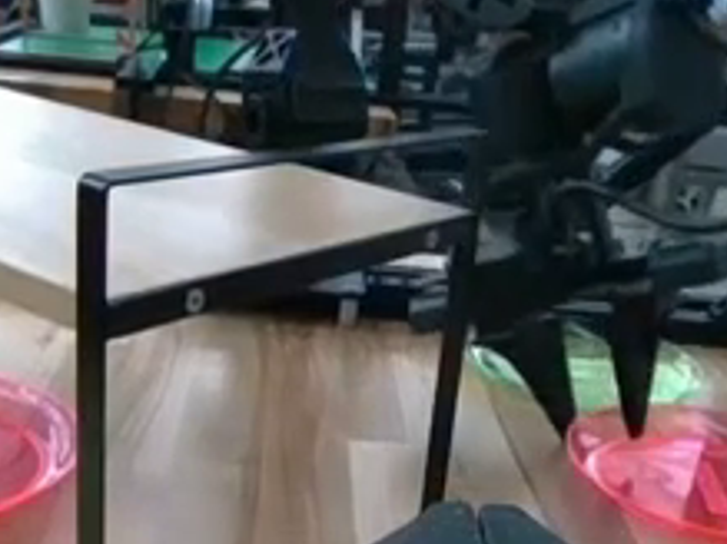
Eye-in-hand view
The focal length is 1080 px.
Q1. Camera-to-surface at (137, 320) range (cm)?
A1. 29.4 centimetres.

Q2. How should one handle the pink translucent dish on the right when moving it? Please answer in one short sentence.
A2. It should be held gently by the rim and kept level so that its contents do not spill.

Q3. Please tell me the depth of the surface at (277, 97) as seen from the camera. Measure in cm.
A3. 71.8 centimetres.

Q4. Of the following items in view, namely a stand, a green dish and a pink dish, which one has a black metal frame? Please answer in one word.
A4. Stand

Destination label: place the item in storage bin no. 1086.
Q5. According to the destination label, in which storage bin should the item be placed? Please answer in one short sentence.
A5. The item should be placed in storage bin no. 1086.

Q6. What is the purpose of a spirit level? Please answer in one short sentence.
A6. A spirit level is used to check whether a surface is horizontal or vertical.

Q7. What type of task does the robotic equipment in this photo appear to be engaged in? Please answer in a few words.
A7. Tabletop object manipulation

Q8. Compare the depth of the shelf at (1, 177) and the surface at (38, 38); which is closer to the camera?
A8. The shelf at (1, 177).

Q9. whether the surface at (635, 260) is farther from the viewer than the surface at (58, 247)
Write 1 for yes and 0 for no.
A9. 1

